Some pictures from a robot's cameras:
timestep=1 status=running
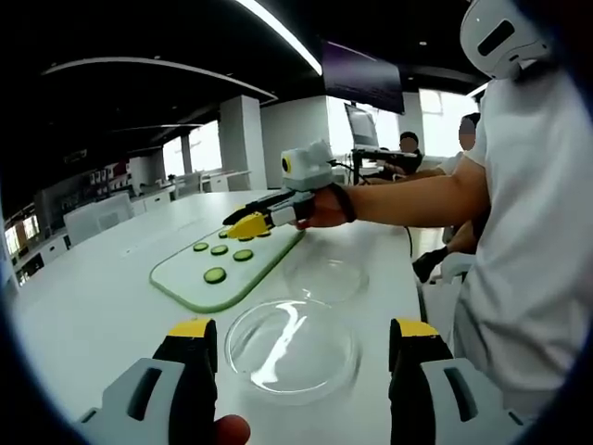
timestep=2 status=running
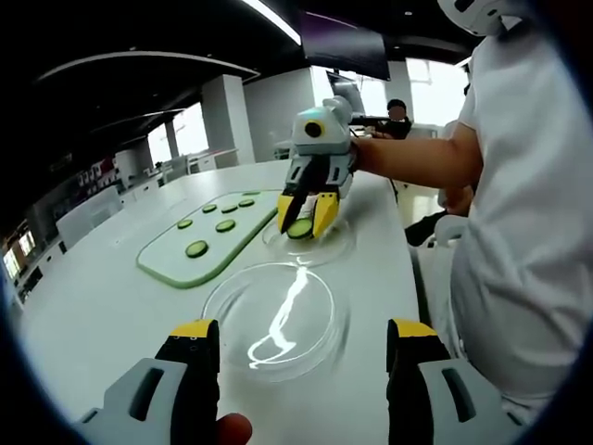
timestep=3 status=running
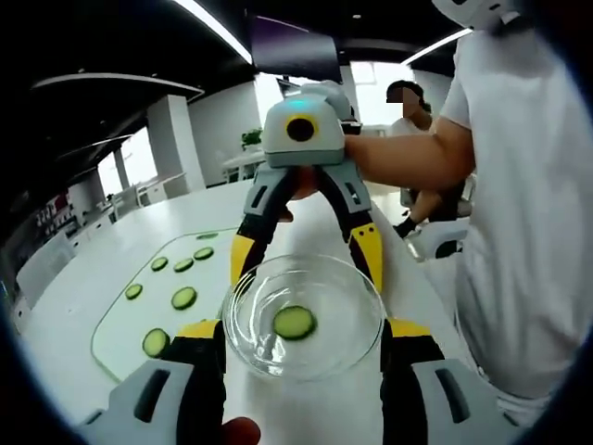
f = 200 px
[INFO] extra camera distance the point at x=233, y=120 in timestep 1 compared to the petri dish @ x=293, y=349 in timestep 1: 3.74 metres
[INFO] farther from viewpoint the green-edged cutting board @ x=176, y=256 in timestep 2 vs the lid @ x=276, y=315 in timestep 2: The green-edged cutting board
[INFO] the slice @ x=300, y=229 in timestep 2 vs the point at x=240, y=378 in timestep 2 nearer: The point at x=240, y=378 in timestep 2
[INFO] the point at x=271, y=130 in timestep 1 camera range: 4.83 metres
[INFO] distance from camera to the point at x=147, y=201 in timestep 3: 2.11 metres
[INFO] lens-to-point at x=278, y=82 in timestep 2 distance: 3.90 metres
